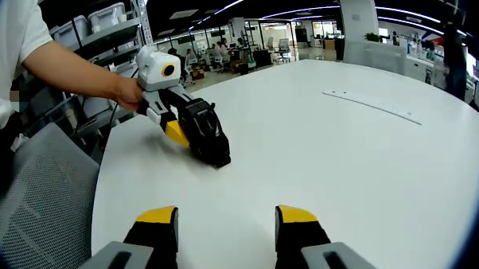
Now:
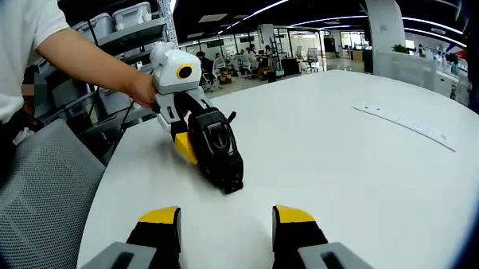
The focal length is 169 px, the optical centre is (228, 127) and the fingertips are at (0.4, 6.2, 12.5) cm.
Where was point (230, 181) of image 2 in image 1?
[221, 158]
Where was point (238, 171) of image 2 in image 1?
[225, 148]
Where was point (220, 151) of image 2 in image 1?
[209, 132]
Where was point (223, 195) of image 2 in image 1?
[216, 169]
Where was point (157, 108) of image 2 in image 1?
[146, 104]
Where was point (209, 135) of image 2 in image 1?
[199, 120]
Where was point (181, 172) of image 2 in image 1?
[174, 159]
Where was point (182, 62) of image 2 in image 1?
[166, 62]
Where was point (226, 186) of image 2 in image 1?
[217, 162]
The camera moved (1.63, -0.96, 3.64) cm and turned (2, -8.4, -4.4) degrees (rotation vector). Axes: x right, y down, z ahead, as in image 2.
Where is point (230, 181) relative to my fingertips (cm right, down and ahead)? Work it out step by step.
Same point in image 1: (221, 158)
Lens distortion: too large to triangulate
Depth ≈ 18.4 cm
Right of the camera ≈ 0.3 cm
Down from the camera ≈ 6.1 cm
Offset = (right, down, depth) − fingertips = (0.3, 6.1, 18.4) − (0.4, 6.2, 12.5) = (-0.1, -0.1, 5.9) cm
Would the fingertips close on that exact spot? no
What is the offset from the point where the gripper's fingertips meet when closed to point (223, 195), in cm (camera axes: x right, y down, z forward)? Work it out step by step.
Same point in image 1: (216, 169)
Lens distortion: too large to triangulate
Depth ≈ 18.6 cm
Right of the camera ≈ -0.5 cm
Down from the camera ≈ 7.9 cm
Offset = (right, down, depth) − fingertips = (-0.5, 7.9, 18.6) − (0.4, 6.2, 12.5) = (-0.9, 1.7, 6.1) cm
Would the fingertips close on that exact spot? no
